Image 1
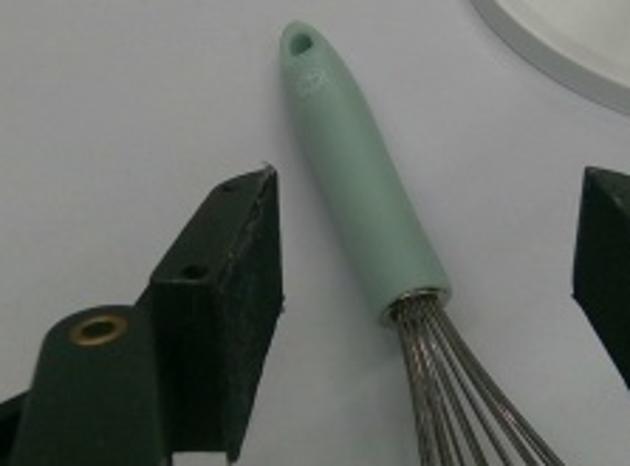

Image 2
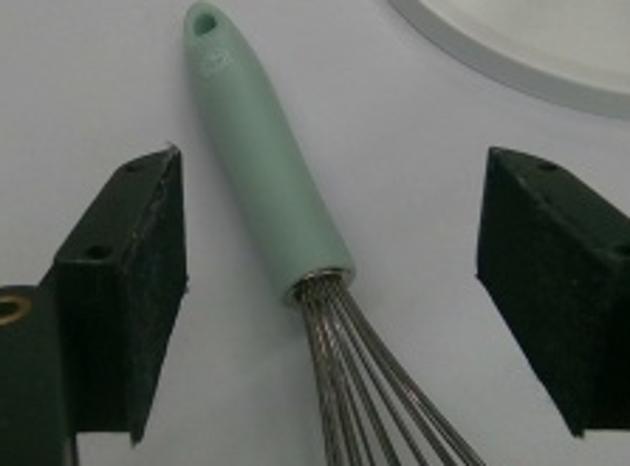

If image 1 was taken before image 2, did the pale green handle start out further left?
no
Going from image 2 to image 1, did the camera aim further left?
yes
